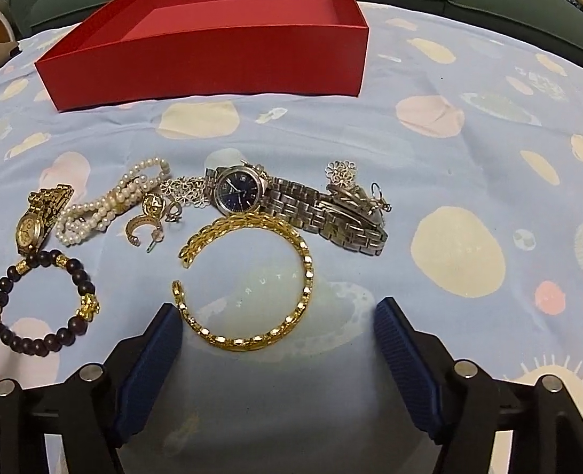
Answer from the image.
I want to know how far the gold watch at (38, 218) is from the camera.
I'd say 136 mm.
distance from camera to the point at (57, 374)?
It's about 103 mm away.
Is the silver blue-faced watch at (243, 189) in excess of 300 mm from the lens? Yes or no?
no
Given the point at (521, 75) and the point at (356, 91), return the one closer to the camera.
Closer: the point at (356, 91)
